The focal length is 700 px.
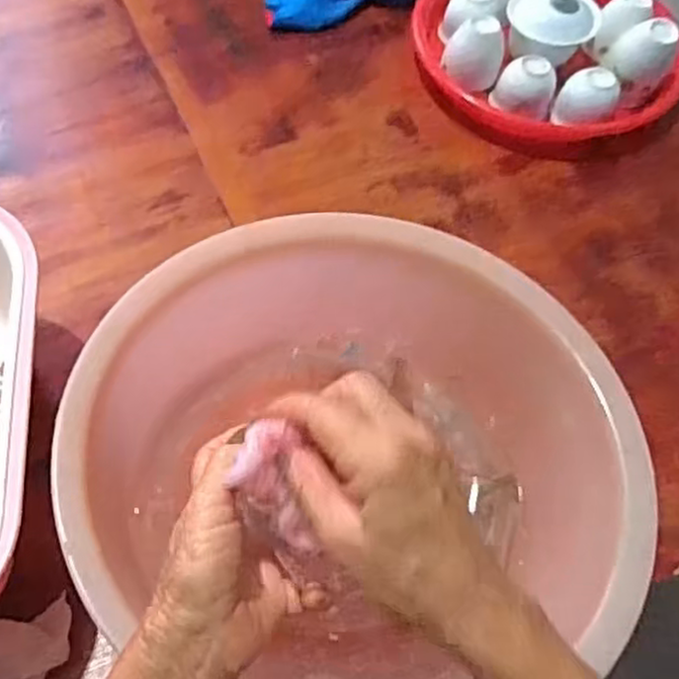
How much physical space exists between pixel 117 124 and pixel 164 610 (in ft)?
1.609

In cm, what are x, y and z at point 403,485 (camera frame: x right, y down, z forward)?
(2.3, 5.8, 27.5)

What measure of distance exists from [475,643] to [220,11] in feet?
2.251

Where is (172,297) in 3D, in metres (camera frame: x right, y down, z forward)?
(-0.109, -0.026, 0.446)

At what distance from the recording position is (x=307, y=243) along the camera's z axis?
48.8cm

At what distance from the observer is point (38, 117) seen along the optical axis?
63.2cm

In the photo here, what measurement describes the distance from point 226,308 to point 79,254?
16.1 centimetres

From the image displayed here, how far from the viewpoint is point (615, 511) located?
0.416 m

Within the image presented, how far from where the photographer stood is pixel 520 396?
0.491 m

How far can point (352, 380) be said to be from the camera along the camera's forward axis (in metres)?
0.326

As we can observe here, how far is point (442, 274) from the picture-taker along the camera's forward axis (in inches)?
19.54

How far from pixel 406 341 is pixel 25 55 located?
474 mm

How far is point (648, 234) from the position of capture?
2.175ft

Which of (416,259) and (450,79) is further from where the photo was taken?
(450,79)

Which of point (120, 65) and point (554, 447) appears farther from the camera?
point (120, 65)

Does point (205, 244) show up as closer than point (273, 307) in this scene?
Yes

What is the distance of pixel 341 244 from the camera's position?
1.620 feet

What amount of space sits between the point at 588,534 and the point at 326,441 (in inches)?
8.12

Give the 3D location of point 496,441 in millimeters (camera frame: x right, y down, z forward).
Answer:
(105, 73, 504)

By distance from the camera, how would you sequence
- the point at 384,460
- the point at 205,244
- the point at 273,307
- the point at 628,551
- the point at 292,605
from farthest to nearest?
the point at 273,307
the point at 205,244
the point at 628,551
the point at 292,605
the point at 384,460

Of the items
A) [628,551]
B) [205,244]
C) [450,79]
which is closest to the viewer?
[628,551]

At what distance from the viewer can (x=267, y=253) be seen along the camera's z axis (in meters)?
0.482
